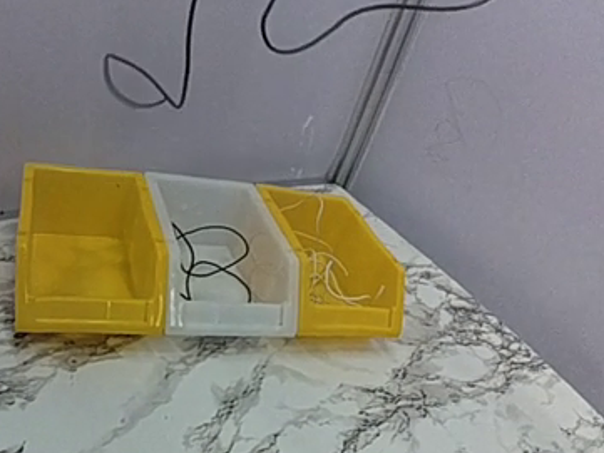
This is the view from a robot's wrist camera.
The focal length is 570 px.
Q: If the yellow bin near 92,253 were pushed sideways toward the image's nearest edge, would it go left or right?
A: Left.
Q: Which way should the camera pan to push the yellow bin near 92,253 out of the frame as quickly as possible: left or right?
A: Right.
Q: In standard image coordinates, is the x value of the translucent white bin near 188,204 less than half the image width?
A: Yes.
